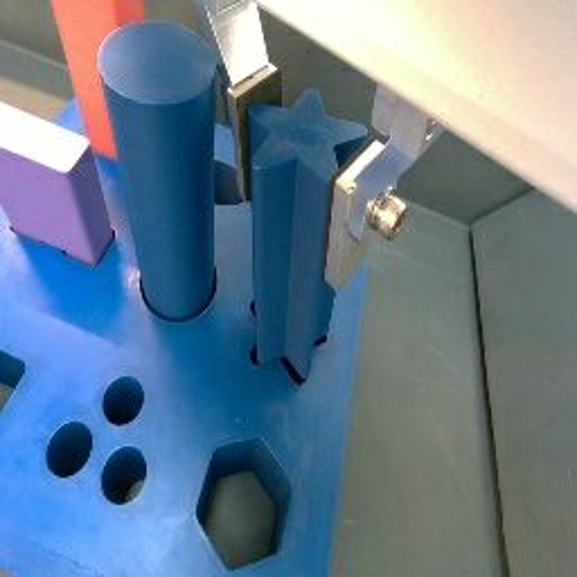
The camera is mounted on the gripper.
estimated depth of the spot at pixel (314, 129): 0.126 m
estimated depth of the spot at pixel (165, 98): 0.116 m
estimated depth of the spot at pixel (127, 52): 0.123 m
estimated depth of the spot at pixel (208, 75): 0.125 m
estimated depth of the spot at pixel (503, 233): 0.307 m
